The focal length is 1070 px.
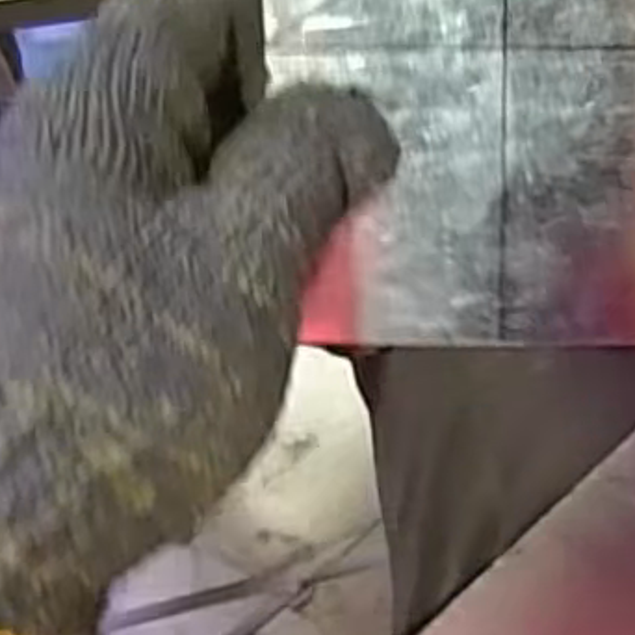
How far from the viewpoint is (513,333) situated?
25.7cm

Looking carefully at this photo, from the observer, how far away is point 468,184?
0.804 ft

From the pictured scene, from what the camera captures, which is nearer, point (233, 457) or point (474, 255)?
point (233, 457)

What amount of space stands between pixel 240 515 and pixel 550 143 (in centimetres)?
72.6

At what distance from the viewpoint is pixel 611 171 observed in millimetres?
241

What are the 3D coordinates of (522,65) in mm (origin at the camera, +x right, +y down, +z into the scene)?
(46, -56, 234)

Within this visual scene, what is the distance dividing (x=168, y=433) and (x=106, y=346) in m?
0.019

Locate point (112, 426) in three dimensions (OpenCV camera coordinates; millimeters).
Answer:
(-35, 18, 193)

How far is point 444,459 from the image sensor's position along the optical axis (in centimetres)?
28.8

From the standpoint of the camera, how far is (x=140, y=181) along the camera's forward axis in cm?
20.6

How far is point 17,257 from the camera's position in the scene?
0.650 ft

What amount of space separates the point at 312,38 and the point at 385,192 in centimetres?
4.0

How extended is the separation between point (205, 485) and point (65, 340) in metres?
0.037

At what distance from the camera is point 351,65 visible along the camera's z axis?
0.777 ft

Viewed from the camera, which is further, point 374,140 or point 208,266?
point 374,140

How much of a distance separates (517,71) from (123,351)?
4.22 inches

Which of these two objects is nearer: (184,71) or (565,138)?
(184,71)

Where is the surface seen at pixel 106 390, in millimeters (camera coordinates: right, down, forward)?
(-36, 12, 193)

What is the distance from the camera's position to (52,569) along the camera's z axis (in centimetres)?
19.6

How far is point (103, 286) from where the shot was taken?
0.194 meters

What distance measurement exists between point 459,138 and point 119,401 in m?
0.099
